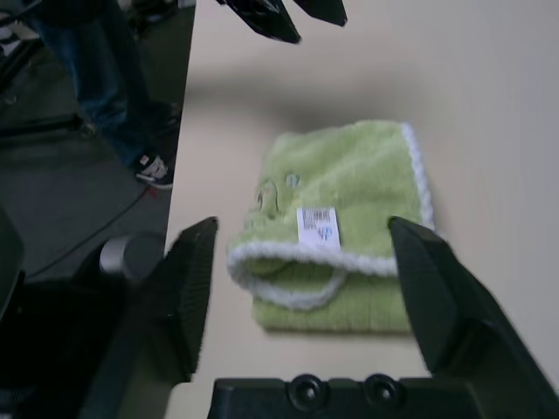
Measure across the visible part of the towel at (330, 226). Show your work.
Physical size ≈ 16.2 cm
Opposite edges: (330, 128), (330, 330)
Size in the image = 330 - 128 = 202 px
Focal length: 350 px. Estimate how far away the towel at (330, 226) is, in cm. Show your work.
Distance from the camera = focal length * physical size / size in the image = 350 * 16.2 / 202 = 28.1 cm
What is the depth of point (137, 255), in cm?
46.8
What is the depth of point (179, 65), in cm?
192.5
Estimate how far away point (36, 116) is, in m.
2.004
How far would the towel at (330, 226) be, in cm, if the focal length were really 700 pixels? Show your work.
Distance from the camera = focal length * physical size / size in the image = 700 * 16.2 / 202 = 56.1 cm
